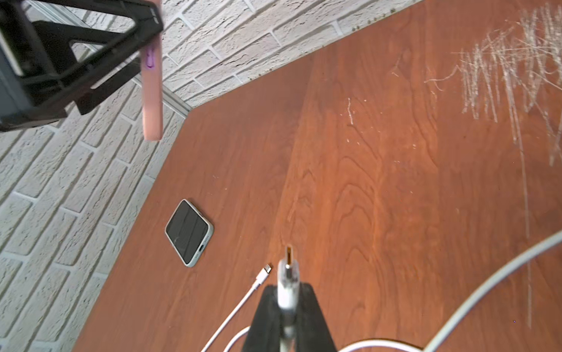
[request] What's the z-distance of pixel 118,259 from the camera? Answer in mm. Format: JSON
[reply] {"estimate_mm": 674}
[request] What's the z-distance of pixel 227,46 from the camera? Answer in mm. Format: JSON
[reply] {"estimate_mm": 604}
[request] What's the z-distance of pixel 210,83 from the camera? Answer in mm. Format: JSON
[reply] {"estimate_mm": 731}
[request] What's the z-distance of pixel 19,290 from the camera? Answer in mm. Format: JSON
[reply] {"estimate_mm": 601}
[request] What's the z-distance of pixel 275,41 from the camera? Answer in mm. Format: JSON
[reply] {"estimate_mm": 556}
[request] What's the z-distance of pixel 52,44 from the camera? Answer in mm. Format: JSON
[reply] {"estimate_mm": 143}
